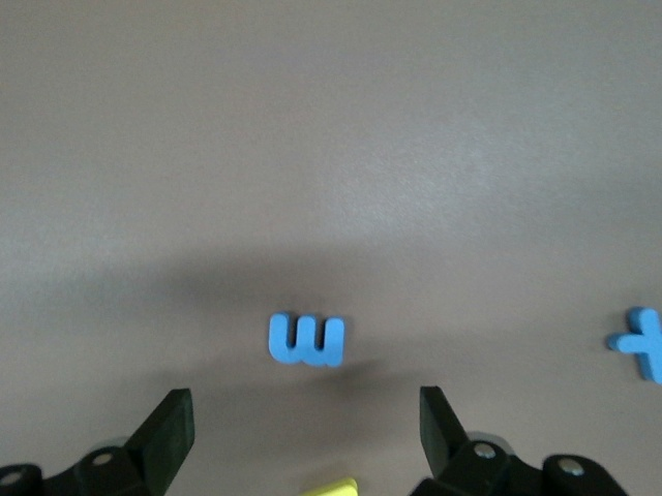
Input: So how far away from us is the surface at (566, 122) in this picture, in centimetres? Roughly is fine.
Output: It's about 19 cm away.
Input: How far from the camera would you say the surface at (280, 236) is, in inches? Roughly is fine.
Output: Maybe 8 in.
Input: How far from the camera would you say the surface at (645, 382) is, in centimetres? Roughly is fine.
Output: About 20 cm from the camera.
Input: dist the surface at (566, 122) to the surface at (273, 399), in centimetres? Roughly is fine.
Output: ~20 cm
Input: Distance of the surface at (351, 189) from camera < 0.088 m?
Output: No.
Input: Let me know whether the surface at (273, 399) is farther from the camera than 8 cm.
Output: Yes.
